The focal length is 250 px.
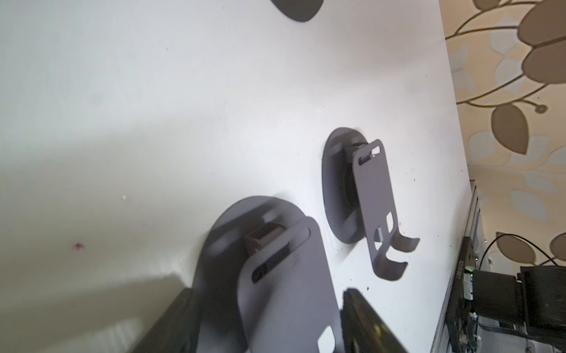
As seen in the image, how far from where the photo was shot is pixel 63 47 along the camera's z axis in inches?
2.91

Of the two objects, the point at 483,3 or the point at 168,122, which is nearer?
the point at 168,122

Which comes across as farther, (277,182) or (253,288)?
(277,182)

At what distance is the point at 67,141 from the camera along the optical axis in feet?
0.25

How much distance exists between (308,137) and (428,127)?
0.927 ft

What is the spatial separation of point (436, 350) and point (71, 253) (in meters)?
0.39

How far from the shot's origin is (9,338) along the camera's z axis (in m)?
0.07

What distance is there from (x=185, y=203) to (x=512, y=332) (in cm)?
48.8

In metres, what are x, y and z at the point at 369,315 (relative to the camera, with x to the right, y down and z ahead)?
(0.027, 0.040, 0.082)

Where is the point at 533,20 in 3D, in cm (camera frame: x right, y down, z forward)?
(48.0, -28.3, 48.4)

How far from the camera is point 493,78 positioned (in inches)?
21.65

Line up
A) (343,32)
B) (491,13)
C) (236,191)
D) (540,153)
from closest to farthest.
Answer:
(236,191), (343,32), (491,13), (540,153)

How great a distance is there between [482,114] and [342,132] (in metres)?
0.58

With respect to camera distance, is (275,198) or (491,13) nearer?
(275,198)

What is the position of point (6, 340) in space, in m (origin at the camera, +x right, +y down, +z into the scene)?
(-0.076, 0.042, 0.067)

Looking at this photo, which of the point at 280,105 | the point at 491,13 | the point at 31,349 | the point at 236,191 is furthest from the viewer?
the point at 491,13

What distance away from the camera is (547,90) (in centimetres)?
50.9

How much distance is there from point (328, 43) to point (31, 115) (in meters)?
0.18

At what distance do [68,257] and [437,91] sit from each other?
494 mm

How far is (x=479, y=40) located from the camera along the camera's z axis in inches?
21.22

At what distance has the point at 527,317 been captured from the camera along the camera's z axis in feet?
1.15

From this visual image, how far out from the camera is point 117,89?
0.09 metres

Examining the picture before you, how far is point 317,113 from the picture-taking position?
0.564 feet
